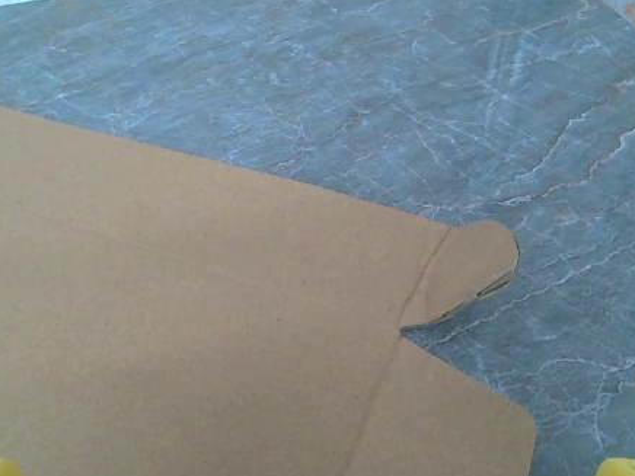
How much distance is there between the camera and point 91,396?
0.18 meters

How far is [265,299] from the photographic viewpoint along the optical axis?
0.658ft

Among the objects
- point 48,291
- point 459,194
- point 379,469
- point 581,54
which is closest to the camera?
point 379,469

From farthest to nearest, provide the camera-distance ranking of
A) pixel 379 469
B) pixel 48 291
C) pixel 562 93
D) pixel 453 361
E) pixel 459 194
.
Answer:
1. pixel 562 93
2. pixel 459 194
3. pixel 48 291
4. pixel 453 361
5. pixel 379 469

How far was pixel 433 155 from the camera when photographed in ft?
0.82

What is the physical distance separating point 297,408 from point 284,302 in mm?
41

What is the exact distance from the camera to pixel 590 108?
27.0 centimetres

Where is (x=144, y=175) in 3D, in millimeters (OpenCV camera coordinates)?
(-75, -27, 248)

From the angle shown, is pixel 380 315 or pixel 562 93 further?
pixel 562 93

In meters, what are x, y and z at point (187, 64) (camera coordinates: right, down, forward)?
(-0.070, -0.092, 0.309)

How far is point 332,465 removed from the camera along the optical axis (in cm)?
16.0

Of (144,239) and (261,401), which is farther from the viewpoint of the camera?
(144,239)

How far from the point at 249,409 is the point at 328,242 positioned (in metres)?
0.07

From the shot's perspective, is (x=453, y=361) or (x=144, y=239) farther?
(x=144, y=239)

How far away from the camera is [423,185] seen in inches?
9.37

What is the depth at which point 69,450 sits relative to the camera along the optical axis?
165 millimetres

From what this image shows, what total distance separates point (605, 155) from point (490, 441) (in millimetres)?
147

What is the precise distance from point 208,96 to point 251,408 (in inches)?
6.76

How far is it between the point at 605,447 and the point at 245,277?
0.13 m

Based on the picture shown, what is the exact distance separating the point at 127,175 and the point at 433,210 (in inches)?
5.18

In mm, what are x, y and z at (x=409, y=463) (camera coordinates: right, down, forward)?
(26, 64, 159)

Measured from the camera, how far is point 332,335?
0.19 meters

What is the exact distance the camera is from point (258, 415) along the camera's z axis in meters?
0.17
